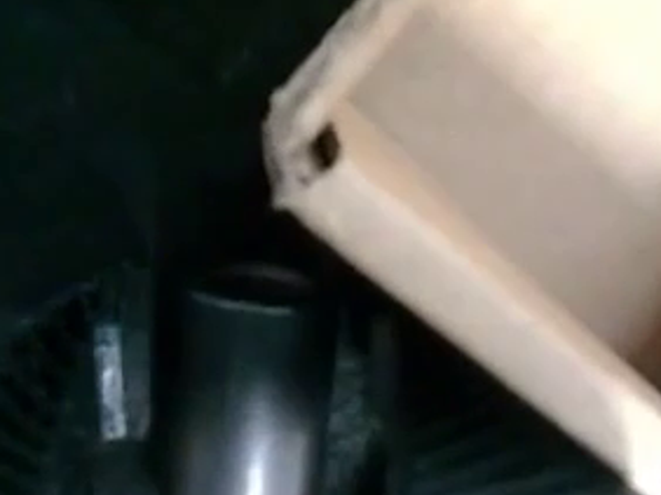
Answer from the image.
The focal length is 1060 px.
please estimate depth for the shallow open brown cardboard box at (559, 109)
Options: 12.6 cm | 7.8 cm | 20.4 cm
12.6 cm
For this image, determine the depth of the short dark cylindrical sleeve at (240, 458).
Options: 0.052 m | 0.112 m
0.112 m
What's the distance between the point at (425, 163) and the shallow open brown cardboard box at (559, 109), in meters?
0.016 m.
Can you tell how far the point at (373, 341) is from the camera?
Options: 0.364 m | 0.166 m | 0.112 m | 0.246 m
0.112 m
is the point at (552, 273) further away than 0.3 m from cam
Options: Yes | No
No
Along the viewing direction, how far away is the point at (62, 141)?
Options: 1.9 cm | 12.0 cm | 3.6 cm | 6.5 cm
12.0 cm
